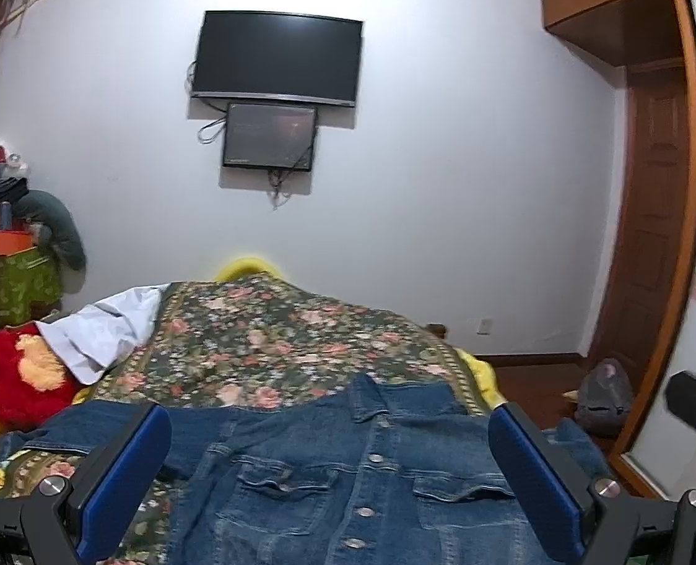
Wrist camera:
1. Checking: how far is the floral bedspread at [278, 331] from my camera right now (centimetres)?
About 92.2 cm
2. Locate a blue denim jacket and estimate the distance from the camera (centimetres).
[347, 524], 33.4 cm
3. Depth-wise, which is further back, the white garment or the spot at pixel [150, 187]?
The spot at pixel [150, 187]
